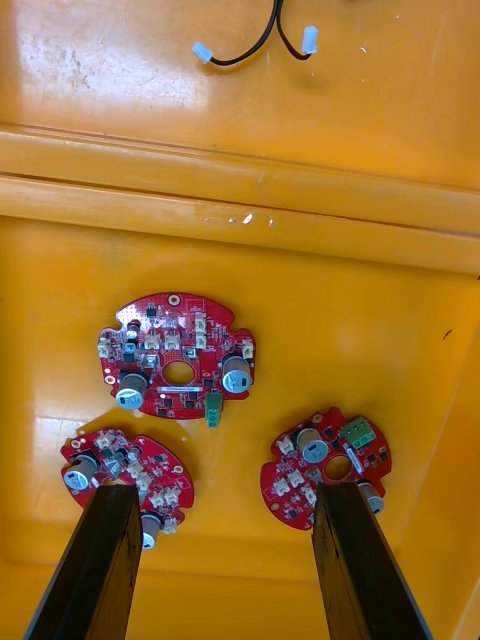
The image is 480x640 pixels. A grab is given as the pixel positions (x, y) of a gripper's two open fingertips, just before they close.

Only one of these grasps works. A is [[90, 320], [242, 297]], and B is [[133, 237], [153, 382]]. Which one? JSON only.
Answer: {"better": "A", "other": "finger_hits_object"}

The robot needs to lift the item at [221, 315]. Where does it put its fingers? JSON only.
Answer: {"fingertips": [[134, 279], [149, 416]]}

